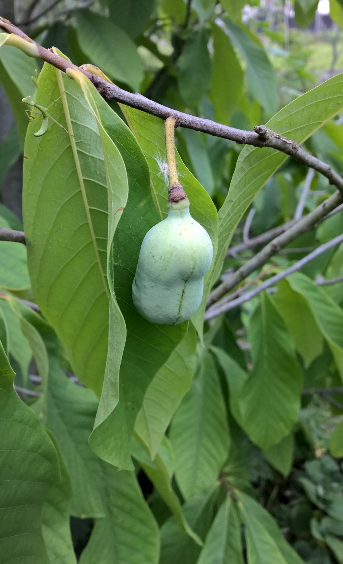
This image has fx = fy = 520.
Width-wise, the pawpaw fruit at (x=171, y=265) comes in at thirty-five millimetres.
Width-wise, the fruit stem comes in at five millimetres.
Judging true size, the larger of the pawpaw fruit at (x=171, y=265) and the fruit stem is the pawpaw fruit.
